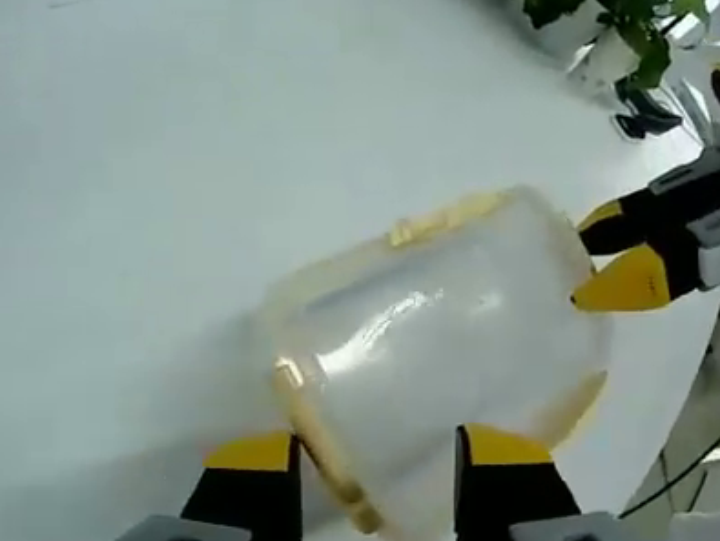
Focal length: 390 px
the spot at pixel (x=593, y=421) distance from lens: 0.25 meters
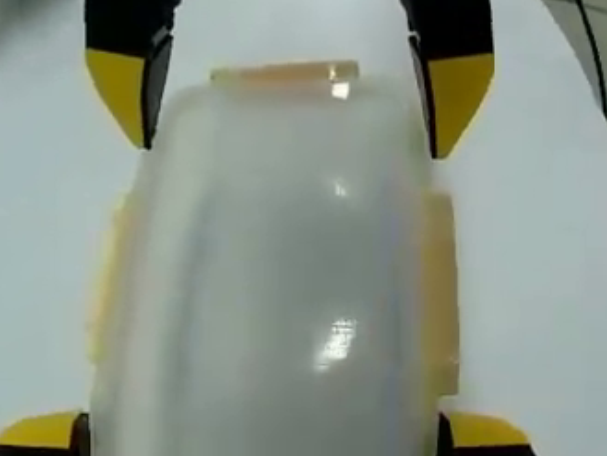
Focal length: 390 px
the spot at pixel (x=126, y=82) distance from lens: 0.11 meters
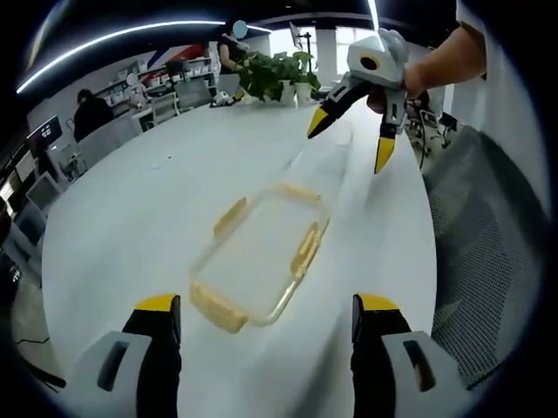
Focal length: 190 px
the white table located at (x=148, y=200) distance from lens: 0.30 meters
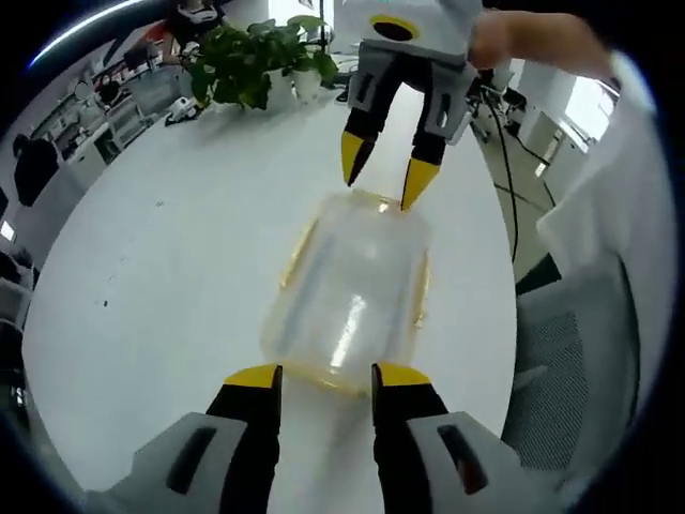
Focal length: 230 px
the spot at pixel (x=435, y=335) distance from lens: 0.22 meters
